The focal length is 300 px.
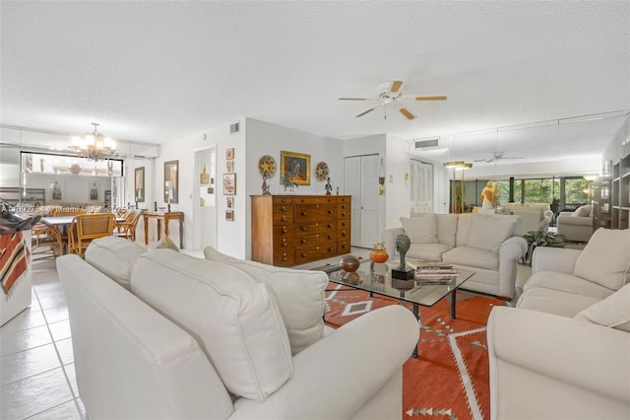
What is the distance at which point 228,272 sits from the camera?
32.4 inches

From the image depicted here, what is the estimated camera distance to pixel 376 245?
9.13ft

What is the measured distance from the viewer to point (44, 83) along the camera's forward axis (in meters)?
3.28

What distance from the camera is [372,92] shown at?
11.4 ft

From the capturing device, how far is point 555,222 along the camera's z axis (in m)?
5.46

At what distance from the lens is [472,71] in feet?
9.62

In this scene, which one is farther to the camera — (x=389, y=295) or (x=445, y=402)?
(x=389, y=295)

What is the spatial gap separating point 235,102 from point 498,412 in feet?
12.9

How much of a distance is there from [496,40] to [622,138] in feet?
14.1

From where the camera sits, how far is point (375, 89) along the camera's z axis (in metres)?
3.38

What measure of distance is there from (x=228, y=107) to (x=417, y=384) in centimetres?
390

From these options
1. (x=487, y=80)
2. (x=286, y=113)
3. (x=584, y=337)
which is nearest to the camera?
(x=584, y=337)

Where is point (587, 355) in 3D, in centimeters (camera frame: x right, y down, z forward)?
(92, 49, 100)

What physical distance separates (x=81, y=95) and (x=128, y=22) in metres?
2.11

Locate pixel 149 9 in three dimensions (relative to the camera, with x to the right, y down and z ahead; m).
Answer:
(-1.13, -1.37, 2.01)

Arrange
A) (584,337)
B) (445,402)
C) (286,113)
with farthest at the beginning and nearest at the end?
1. (286,113)
2. (445,402)
3. (584,337)

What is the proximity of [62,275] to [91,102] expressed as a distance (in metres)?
3.54

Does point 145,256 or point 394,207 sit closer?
point 145,256

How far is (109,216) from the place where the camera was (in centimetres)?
474

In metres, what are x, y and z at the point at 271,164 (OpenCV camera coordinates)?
(-0.75, -0.78, 5.03)

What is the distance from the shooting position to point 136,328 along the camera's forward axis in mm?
727

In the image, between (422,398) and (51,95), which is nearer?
(422,398)

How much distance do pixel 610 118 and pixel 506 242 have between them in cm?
323
